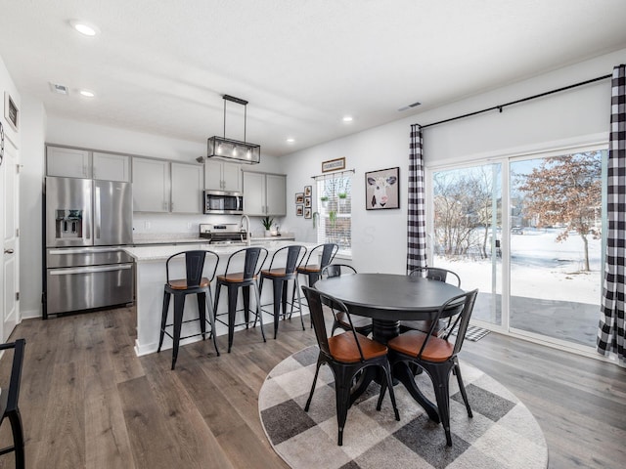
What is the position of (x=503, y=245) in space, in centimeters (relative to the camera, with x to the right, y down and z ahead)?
(218, 13, 350)

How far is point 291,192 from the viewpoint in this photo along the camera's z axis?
258 inches

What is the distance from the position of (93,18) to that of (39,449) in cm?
290

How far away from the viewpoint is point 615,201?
8.63ft

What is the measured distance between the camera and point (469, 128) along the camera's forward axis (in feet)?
12.2

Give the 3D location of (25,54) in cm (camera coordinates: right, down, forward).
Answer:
(-263, -165, 280)

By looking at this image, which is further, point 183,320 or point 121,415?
point 183,320

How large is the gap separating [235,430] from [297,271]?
216cm

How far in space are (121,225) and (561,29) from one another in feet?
17.7

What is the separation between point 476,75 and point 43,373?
488 centimetres

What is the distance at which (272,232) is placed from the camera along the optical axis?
6586mm

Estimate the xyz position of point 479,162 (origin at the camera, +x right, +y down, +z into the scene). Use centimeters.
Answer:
(200, -86, 367)

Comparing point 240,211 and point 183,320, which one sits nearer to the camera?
point 183,320

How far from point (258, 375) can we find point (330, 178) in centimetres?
390

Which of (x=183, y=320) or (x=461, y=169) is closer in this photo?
(x=183, y=320)

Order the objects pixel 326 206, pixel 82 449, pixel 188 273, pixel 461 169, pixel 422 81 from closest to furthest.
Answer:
pixel 82 449, pixel 188 273, pixel 422 81, pixel 461 169, pixel 326 206

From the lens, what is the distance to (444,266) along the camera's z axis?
4.12 metres

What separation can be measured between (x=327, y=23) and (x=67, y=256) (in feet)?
14.0

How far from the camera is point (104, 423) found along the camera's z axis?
6.35 feet

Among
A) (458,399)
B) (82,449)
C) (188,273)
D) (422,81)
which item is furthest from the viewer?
(422,81)

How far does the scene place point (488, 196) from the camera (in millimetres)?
3658

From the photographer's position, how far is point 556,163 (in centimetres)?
315

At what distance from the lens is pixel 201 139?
217 inches
